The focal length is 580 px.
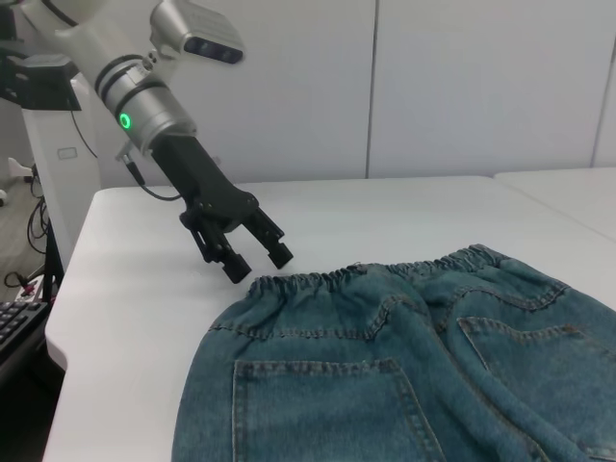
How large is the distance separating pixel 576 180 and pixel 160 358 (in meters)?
0.73

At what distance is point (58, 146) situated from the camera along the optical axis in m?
1.54

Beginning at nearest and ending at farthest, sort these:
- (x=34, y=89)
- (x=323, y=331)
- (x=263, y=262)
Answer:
(x=323, y=331)
(x=263, y=262)
(x=34, y=89)

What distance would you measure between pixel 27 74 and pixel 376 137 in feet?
3.35

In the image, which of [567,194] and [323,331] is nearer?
[323,331]

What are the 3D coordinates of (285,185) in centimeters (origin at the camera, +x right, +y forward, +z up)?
(-4.3, 86.5, 7.0)

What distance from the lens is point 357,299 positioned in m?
0.51

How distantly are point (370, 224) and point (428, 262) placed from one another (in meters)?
0.14

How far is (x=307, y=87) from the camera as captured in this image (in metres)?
0.83

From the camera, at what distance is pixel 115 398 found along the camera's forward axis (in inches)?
15.25

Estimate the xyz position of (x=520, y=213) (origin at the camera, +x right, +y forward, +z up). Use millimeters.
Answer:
(268, 763, 25)

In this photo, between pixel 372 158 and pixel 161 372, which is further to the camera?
pixel 372 158

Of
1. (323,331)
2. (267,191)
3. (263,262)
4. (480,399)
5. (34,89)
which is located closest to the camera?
(480,399)

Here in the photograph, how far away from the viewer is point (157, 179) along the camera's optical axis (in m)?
0.86

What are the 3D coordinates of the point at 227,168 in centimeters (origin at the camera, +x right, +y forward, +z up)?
(-12.9, 86.9, 9.5)

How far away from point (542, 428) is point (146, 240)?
0.46 m

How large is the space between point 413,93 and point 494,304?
45.9 centimetres

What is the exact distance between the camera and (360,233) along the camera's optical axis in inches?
26.83

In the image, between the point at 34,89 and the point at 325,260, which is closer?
the point at 325,260

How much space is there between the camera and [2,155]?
3124 millimetres

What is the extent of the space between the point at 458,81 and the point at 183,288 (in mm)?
547

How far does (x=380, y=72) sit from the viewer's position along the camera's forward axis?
84.3 centimetres

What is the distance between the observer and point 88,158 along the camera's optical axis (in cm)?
156.5
